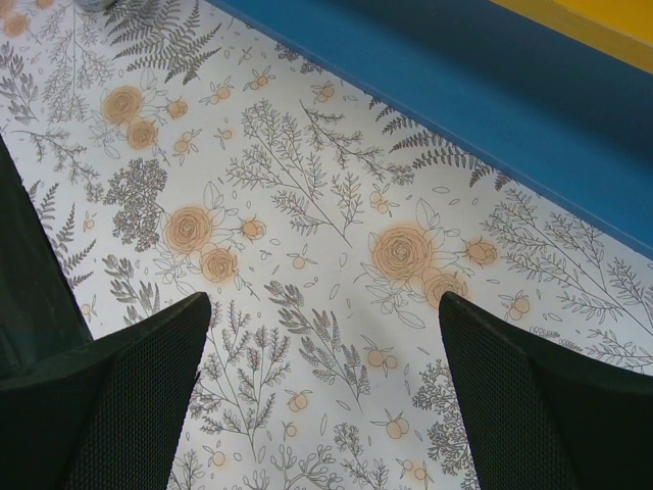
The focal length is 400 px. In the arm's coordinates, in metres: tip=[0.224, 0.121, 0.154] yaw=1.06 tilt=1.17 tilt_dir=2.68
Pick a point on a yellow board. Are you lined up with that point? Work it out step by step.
Yellow board: pixel (617, 26)
Going straight down, the gripper lands at: (353, 334)
Offset right in the picture ≈ 0.121 m
Offset up in the picture ≈ 0.108 m
Picture right, in the arm's axes = (cos(yaw), sin(yaw)) = (cos(1.06), sin(1.06)) = (0.489, 0.872)
Picture up, in the arm's axes = (-sin(yaw), cos(yaw)) = (-0.872, 0.489)
Move = offset right × picture right + offset up × picture up = 0.121 × (0.489, 0.872) + 0.108 × (-0.872, 0.489) = (-0.035, 0.158) m
New position = tip + move = (0.224, 0.121) + (-0.035, 0.158) = (0.189, 0.279) m
Length of the move = √((-0.035)² + 0.158²) = 0.162 m
Lined up (within 0.02 m)? 0.162 ≥ 0.02, so no
